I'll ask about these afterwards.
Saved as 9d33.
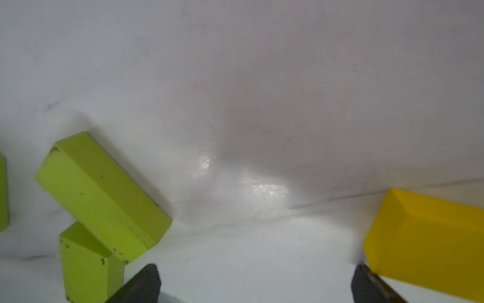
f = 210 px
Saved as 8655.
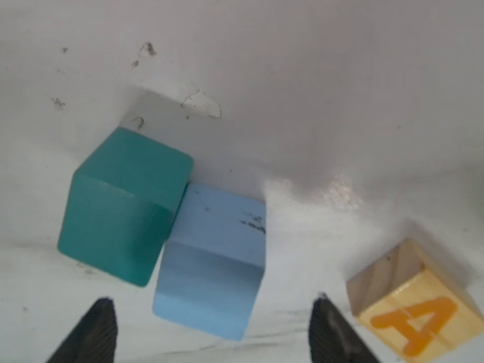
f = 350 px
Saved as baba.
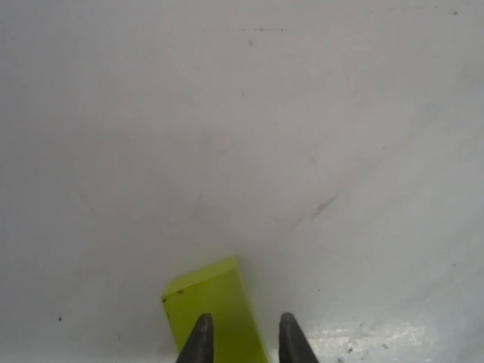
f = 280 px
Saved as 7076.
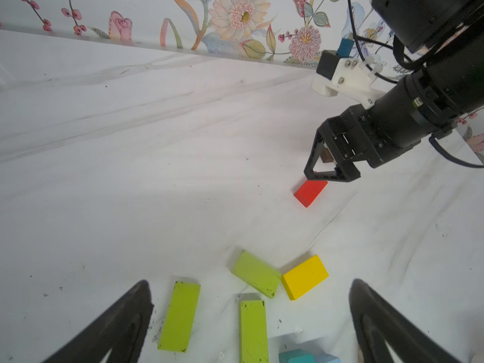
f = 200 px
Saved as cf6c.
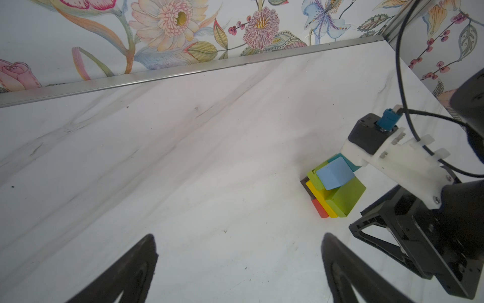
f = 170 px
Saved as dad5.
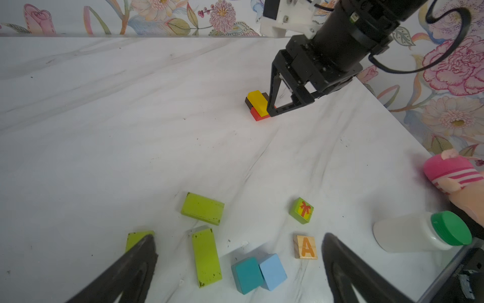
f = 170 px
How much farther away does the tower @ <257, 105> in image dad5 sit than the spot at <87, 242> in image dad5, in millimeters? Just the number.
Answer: 158
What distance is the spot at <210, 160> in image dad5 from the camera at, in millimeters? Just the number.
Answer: 316
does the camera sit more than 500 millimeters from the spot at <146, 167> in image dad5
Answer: No.
